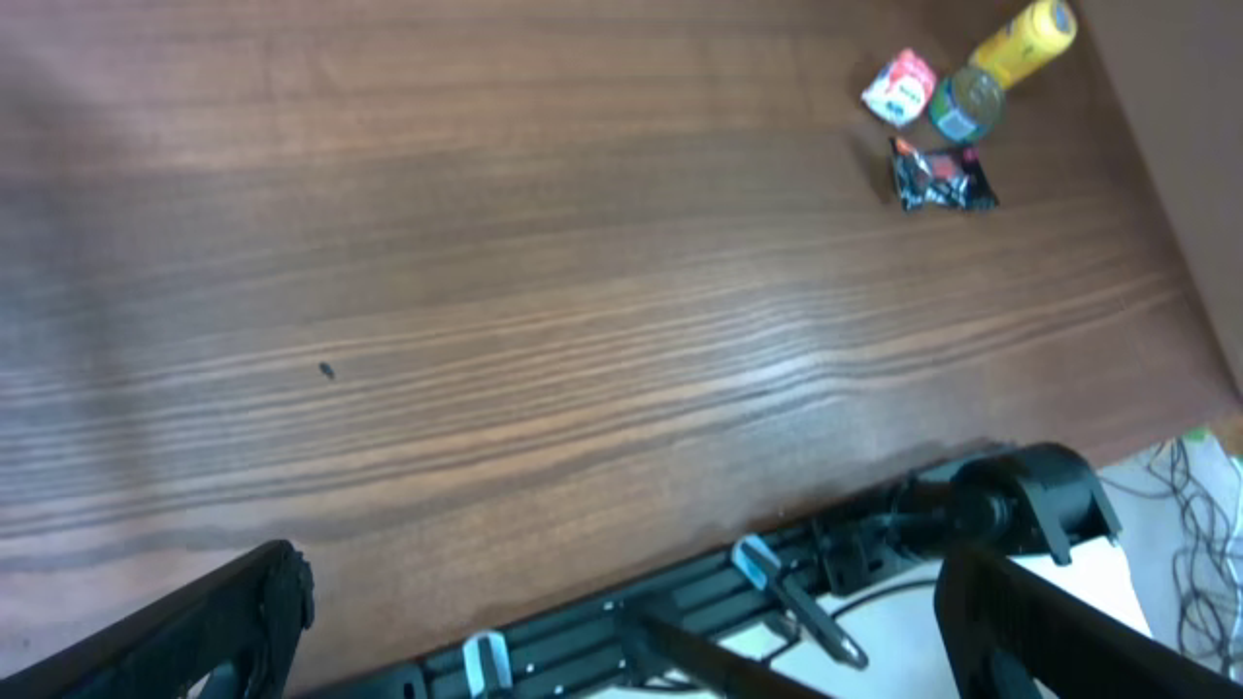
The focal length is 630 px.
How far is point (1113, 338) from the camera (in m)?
0.685
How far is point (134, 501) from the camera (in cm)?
37.9
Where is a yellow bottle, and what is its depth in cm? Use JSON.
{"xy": [1034, 39], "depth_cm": 64.5}
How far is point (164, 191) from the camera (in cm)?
42.3
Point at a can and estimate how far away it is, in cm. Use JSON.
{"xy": [968, 98], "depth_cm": 65.1}
